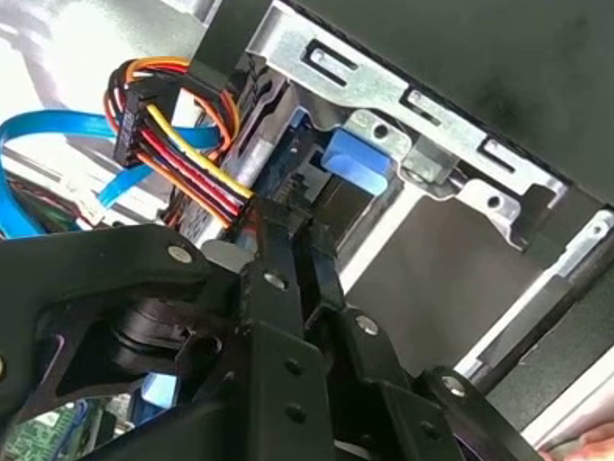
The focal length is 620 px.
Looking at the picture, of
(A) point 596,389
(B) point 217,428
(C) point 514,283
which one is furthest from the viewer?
(A) point 596,389

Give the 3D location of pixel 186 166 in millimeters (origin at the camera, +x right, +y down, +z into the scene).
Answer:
(-31, -16, 159)

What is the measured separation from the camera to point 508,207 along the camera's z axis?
0.166 m

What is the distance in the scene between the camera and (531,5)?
0.430 ft

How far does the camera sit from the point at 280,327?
11.0 cm

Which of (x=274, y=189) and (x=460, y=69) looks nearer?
(x=460, y=69)

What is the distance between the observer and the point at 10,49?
0.941 feet

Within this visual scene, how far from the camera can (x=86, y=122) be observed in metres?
0.185

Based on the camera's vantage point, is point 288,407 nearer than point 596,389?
Yes

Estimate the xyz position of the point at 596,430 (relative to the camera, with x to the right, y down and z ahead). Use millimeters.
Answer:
(189, 132, 417)

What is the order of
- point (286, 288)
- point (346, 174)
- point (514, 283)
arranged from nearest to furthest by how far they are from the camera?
point (286, 288) < point (346, 174) < point (514, 283)

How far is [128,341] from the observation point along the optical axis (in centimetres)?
10.9

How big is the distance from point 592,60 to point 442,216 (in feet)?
0.431

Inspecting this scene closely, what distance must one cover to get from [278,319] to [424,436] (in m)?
0.033

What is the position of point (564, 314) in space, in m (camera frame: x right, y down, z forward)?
(0.066, 0.022, 0.165)

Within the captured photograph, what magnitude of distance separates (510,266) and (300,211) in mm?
68

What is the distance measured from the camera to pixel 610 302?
6.45 inches

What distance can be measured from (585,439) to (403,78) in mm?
363

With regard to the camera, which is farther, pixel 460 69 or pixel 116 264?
pixel 460 69

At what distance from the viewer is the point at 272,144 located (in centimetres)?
16.6

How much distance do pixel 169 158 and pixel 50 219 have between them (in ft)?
0.434

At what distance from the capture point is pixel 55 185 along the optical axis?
0.903ft

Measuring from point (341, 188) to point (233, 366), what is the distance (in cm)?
8.1
